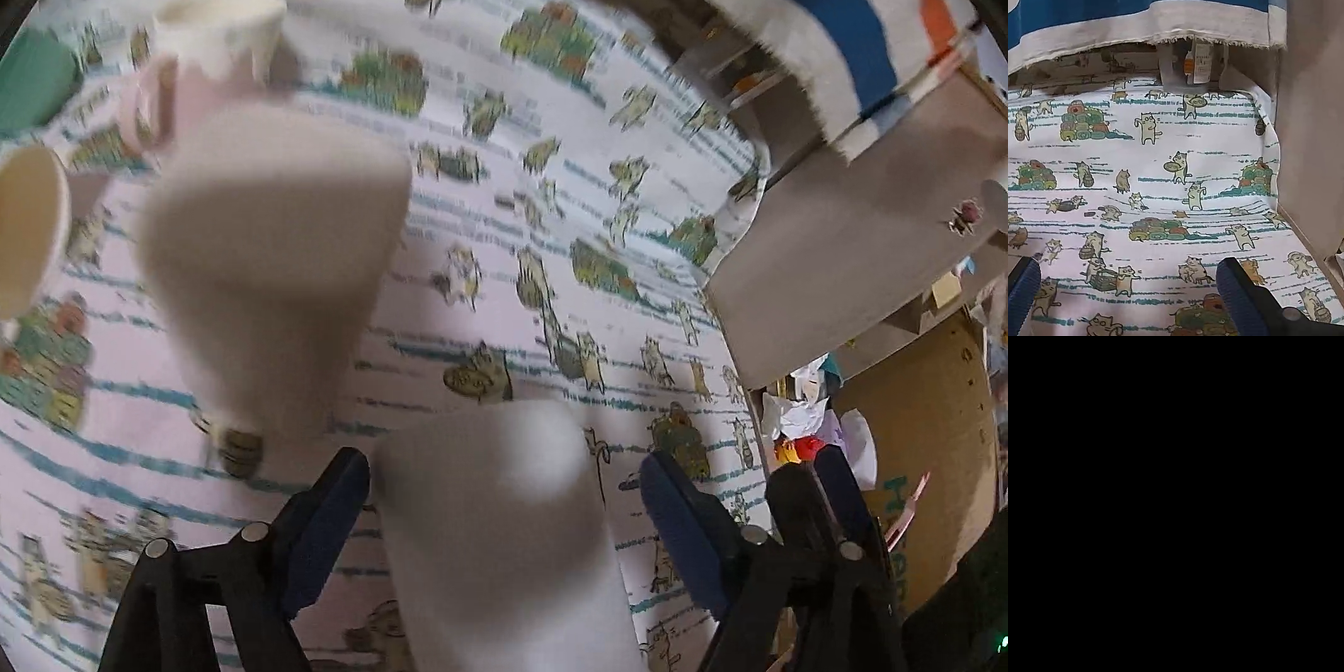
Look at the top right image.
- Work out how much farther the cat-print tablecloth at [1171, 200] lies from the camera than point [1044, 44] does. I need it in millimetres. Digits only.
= 130
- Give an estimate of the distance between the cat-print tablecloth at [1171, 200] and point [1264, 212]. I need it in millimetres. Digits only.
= 151
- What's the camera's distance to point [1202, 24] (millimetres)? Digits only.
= 282
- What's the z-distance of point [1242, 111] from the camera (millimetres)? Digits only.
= 402
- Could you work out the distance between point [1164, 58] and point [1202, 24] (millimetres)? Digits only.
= 98
